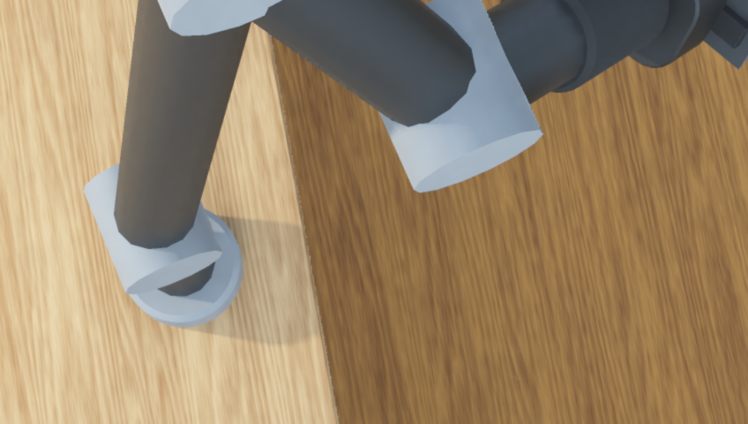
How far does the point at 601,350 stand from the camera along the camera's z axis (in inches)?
77.08

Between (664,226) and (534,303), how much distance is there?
161 millimetres

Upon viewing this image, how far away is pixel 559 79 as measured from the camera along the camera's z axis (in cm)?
83.6

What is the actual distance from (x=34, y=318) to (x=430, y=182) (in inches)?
21.27

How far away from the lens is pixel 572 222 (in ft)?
6.50

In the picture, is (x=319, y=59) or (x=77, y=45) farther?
(x=77, y=45)

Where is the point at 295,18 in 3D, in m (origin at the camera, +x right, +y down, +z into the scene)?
(-0.029, -0.072, 0.693)

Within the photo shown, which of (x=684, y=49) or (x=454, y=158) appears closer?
(x=454, y=158)

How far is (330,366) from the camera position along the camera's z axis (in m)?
1.96

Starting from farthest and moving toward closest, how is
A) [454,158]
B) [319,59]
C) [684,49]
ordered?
[684,49] > [454,158] > [319,59]

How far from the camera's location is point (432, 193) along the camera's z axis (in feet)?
6.52

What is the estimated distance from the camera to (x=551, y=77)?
82.7 cm

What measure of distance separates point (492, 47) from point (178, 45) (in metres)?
0.14

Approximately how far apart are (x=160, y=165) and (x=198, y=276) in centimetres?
30.8

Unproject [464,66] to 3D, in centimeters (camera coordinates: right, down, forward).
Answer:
(3.8, -6.0, 77.4)

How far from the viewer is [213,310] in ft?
4.07

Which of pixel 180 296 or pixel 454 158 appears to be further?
pixel 180 296

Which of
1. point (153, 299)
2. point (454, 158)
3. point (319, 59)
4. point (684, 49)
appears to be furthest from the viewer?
point (153, 299)

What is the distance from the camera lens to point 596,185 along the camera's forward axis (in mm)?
1990

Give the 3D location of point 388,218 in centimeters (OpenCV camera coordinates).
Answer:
(1.5, 0.7, 198.4)

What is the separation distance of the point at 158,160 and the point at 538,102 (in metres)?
1.15

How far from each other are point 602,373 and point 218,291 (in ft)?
2.63

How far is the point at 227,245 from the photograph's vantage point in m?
1.24
